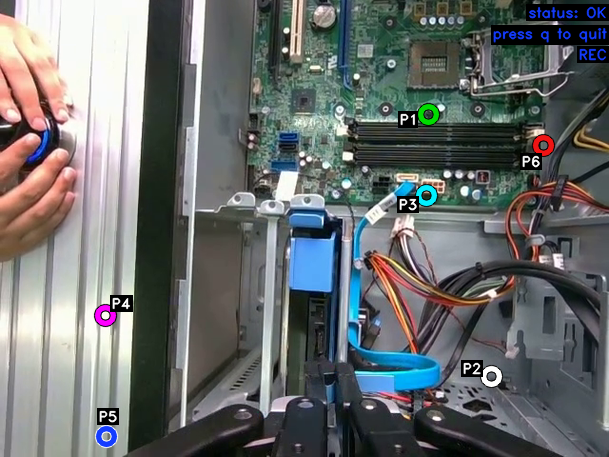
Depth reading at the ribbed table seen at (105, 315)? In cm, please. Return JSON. {"estimate_cm": 38.0}
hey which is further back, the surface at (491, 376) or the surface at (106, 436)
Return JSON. {"estimate": "surface at (106, 436)"}
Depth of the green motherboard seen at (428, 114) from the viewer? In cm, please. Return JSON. {"estimate_cm": 31.7}
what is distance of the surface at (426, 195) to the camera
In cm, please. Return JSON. {"estimate_cm": 31.7}
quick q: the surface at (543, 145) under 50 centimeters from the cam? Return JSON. {"estimate": true}
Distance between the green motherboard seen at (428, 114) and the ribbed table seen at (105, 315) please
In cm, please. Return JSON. {"estimate_cm": 36.3}
